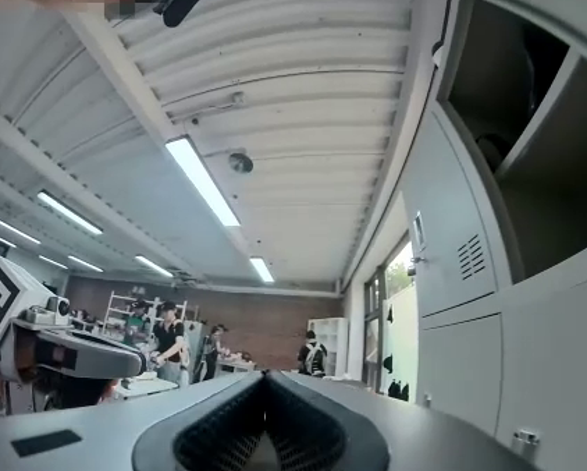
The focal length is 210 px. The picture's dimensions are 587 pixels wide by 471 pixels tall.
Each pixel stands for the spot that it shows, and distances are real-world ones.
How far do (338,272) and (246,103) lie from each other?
360.6 centimetres

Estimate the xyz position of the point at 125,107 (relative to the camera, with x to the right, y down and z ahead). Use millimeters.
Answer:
(-1383, -1165, 1369)

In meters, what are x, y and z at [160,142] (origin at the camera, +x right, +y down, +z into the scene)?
(-1.089, -0.822, 1.528)

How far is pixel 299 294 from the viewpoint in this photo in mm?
4496

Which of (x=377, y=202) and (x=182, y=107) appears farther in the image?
(x=377, y=202)

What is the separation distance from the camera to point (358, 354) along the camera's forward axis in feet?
10.83

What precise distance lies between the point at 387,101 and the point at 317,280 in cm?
353.7

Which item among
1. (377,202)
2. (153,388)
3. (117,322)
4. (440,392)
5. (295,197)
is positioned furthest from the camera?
(117,322)

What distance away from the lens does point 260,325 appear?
165.07 inches

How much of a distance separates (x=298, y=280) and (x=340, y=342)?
150.1 centimetres

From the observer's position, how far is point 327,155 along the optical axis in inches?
74.96

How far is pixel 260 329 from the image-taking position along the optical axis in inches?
163.35

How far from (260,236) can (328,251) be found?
3.882ft

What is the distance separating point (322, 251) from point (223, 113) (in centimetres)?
261.3

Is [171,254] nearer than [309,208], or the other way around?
[309,208]

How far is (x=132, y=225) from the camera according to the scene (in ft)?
10.19

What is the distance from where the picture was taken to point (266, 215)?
9.075 feet

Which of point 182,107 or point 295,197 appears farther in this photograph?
point 295,197

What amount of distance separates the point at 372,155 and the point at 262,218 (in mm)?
1577

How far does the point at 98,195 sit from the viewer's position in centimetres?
237.1

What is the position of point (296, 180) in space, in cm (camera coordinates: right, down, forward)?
(4.1, -57.6, 220.9)

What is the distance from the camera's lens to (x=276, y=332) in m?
4.13

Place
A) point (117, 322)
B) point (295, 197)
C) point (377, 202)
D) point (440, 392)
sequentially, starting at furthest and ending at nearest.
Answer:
point (117, 322) → point (295, 197) → point (377, 202) → point (440, 392)
